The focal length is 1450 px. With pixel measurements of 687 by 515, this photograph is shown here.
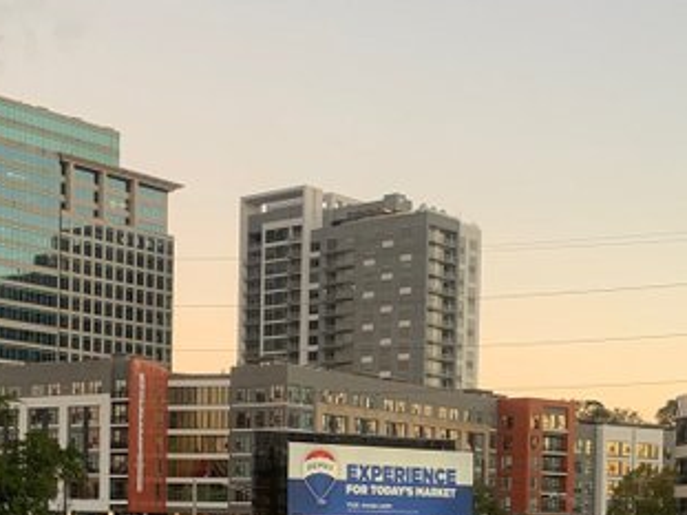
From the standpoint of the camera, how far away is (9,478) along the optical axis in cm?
6501

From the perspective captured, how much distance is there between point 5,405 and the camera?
6878 centimetres

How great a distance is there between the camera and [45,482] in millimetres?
65958

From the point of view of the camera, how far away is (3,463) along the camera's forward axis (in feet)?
216
